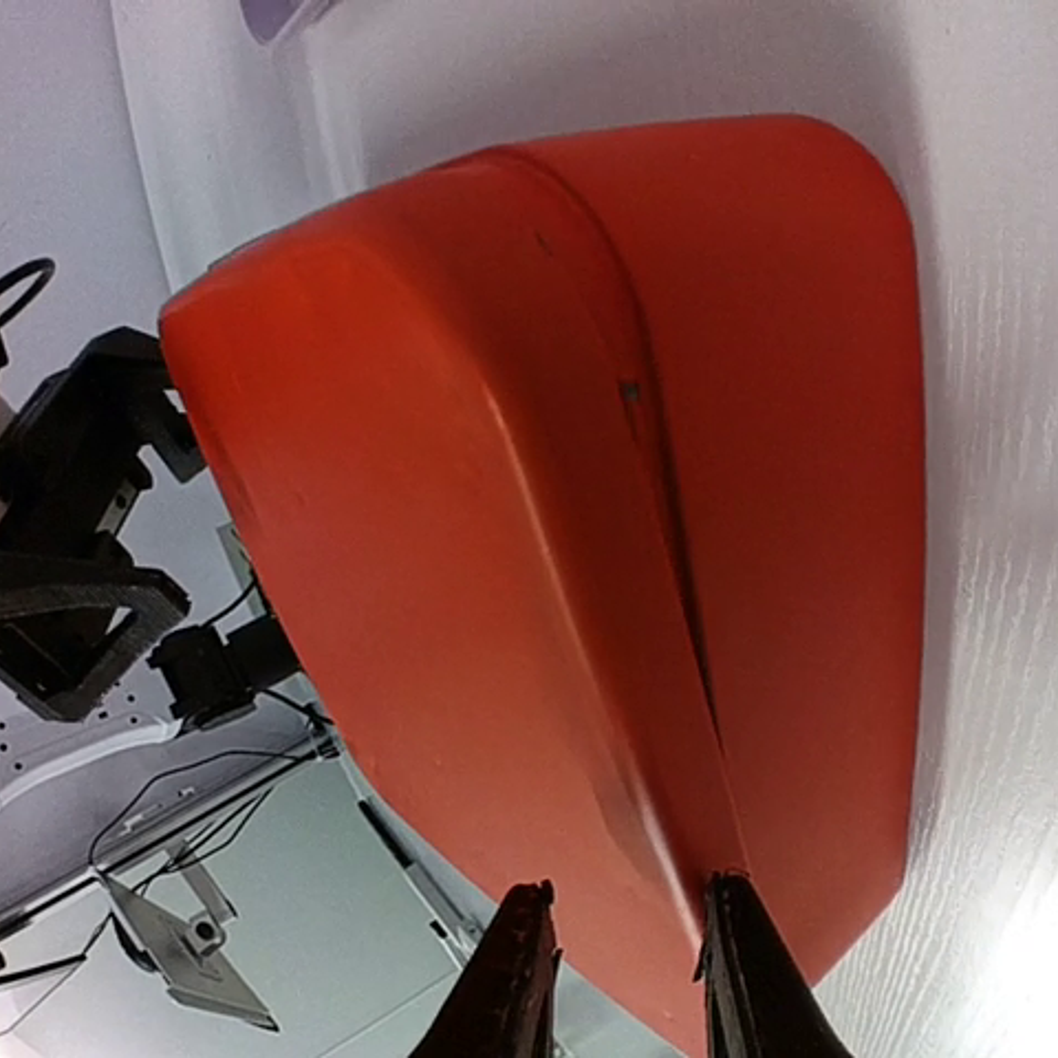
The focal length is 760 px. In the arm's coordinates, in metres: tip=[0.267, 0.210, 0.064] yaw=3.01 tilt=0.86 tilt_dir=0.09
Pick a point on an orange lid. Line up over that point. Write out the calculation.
Orange lid: pixel (448, 508)
Spot straight below the gripper: (756, 806)
Error right in the picture ≈ -0.031 m
Error up in the picture ≈ 0.049 m
Picture right, in the arm's axes = (cos(yaw), sin(yaw)) = (cos(3.01), sin(3.01)) = (-0.991, 0.131)
Picture up, in the arm's axes = (-sin(yaw), cos(yaw)) = (-0.131, -0.991)
Move = error right × picture right + error up × picture up = -0.031 × (-0.991, 0.131) + 0.049 × (-0.131, -0.991) = (0.024, -0.053) m
New position = tip + move = (0.267, 0.210) + (0.024, -0.053) = (0.291, 0.157) m
Distance to move = √(0.024² + (-0.053)²) = 0.058 m
Lined up before moving (within 0.02 m)? 0.058 ≥ 0.02, so no
